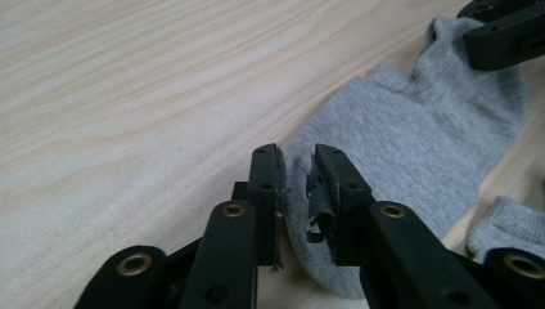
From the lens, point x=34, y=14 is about 14cm away.
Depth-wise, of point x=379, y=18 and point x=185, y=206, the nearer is point x=185, y=206.
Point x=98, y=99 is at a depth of 13cm.
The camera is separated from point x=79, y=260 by 10cm.
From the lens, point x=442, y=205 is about 11cm away.
